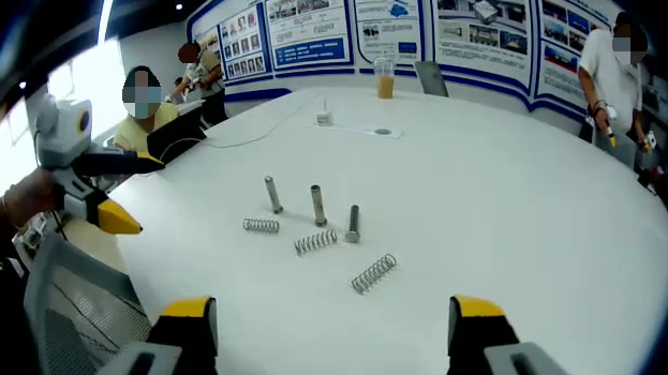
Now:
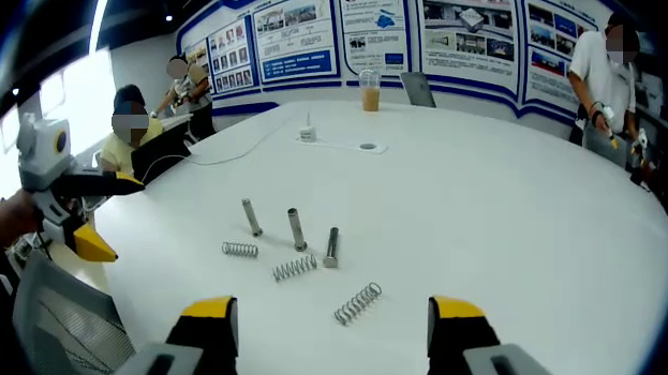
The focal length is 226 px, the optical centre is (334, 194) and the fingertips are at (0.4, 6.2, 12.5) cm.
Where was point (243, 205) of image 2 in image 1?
[266, 182]
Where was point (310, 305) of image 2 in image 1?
[330, 278]
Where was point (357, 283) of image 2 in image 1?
[374, 254]
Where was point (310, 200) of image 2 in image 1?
[330, 180]
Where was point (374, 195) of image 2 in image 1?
[391, 177]
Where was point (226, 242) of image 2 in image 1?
[248, 219]
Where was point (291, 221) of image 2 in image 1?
[313, 197]
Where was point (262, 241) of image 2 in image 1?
[283, 218]
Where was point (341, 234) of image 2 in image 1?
[362, 211]
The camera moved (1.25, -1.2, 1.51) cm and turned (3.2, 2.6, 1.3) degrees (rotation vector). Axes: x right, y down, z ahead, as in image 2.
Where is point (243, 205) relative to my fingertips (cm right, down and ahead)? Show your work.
Same point in image 1: (266, 182)
Lens distortion: too large to triangulate
Depth ≈ 27.9 cm
Right of the camera ≈ -11.8 cm
Down from the camera ≈ 1.5 cm
From the fingertips = (right, down, depth) − fingertips = (-11.8, 1.5, 27.9) − (0.4, 6.2, 12.5) = (-12.2, -4.7, 15.4) cm
Between the fingers? no
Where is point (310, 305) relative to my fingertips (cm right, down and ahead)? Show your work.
Same point in image 1: (330, 278)
Lens distortion: too large to triangulate
Depth ≈ 21.0 cm
Right of the camera ≈ -2.4 cm
Down from the camera ≈ 11.4 cm
From the fingertips = (right, down, depth) − fingertips = (-2.4, 11.4, 21.0) − (0.4, 6.2, 12.5) = (-2.8, 5.2, 8.5) cm
Between the fingers? no
